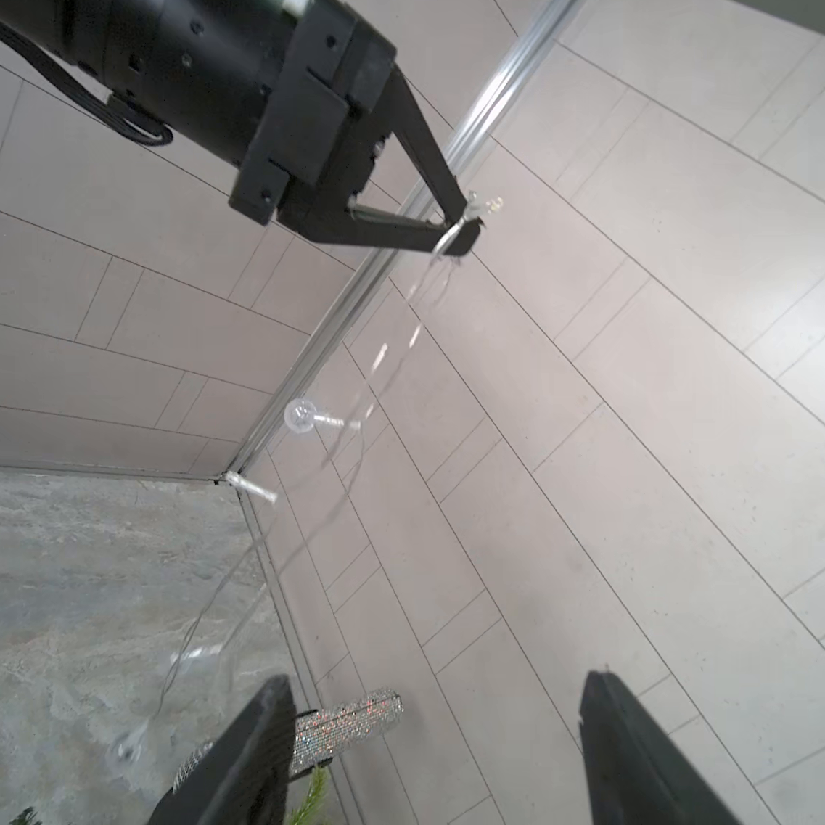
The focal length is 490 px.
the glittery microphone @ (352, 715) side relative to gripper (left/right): Left.
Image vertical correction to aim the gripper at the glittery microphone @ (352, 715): Down.
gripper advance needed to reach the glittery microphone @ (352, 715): 9.2 in.
